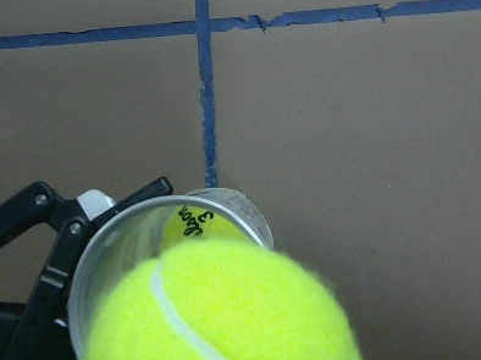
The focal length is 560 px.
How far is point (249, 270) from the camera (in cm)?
15.1
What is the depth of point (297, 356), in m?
0.136
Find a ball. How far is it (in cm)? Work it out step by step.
Pixel: (222, 325)
Endpoints: (97, 315), (346, 315)
Span in the image = 346 − 97 = 249 px
Actual span ≈ 6.7 cm
Depth = focal length × actual span / span in the image = 560 × 6.7 / 249 = 15.1 cm
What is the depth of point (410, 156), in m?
0.384
